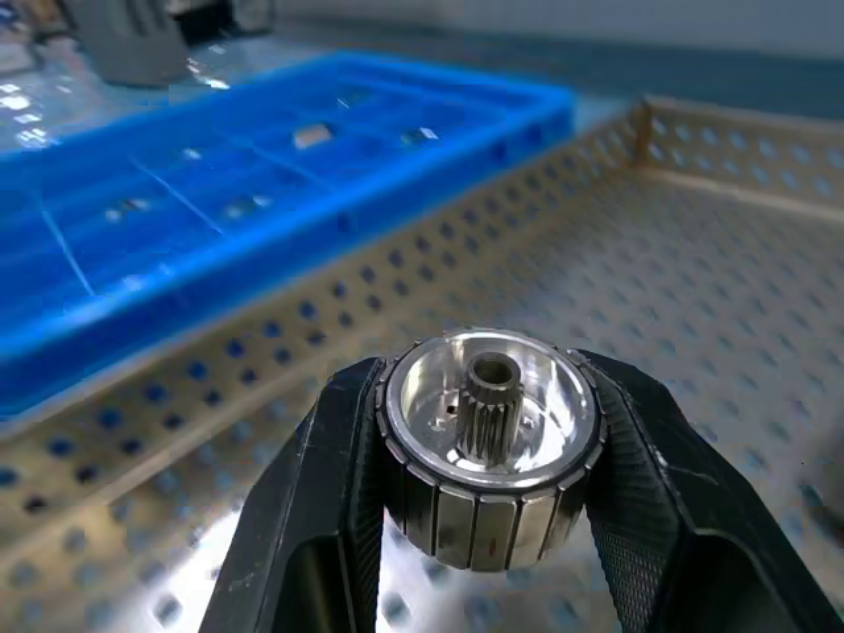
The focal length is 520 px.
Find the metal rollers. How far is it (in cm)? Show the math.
Location: (495, 530)
Endpoints: (389, 482), (569, 530)
Size in the image = sqrt((569 - 389)^2 + (530 - 482)^2) = 186 px
Real size ≈ 2.8 cm
Distance = focal length * real size / size in the image = 520 * 2.8 / 186 = 7.8 cm
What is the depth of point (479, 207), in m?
0.235
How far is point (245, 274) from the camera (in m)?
0.179
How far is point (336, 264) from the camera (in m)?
0.196
